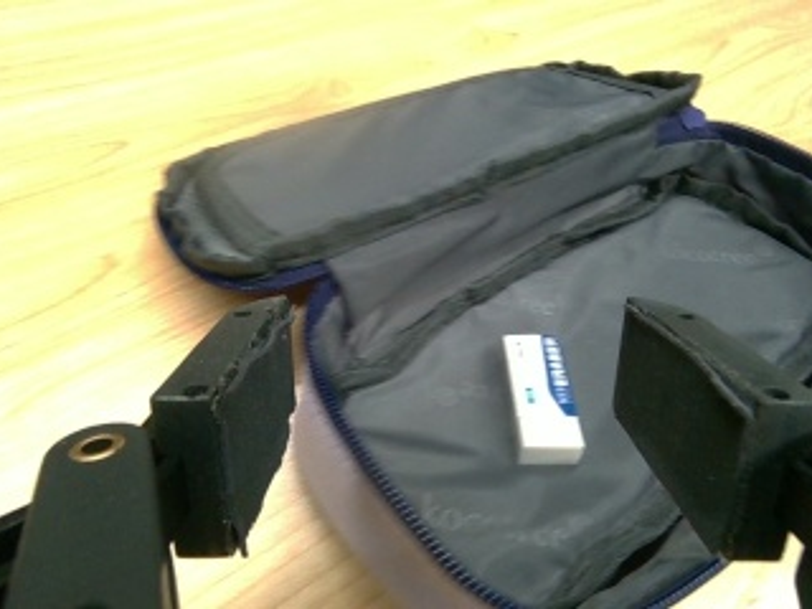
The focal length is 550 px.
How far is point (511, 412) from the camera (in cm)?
17.3
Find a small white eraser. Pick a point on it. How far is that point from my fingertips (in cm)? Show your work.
Where the fingertips would meet: at (447, 341), depth ≈ 11.4 cm
Small white eraser: at (541, 389), depth ≈ 16.9 cm
Forward = object depth − fingertip depth = 16.9 − 11.4 = 5.5 cm
Right of the fingertips ≈ 3.4 cm
Down from the fingertips ≈ 1.8 cm
Distance = √(forward² + right² + down²) = √(5.5² + 3.4² + 1.8²) = 6.7 cm
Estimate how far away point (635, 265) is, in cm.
21.9
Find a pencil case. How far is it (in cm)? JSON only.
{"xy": [511, 196], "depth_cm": 19.7}
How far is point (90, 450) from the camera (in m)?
0.067
